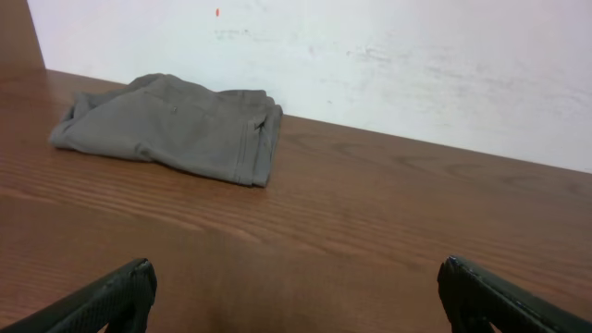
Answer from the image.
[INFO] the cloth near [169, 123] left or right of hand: Left
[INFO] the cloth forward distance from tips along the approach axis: 34 cm
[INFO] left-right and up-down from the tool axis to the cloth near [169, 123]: Left by 18 cm, then down by 6 cm
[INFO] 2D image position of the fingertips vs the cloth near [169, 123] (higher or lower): Lower
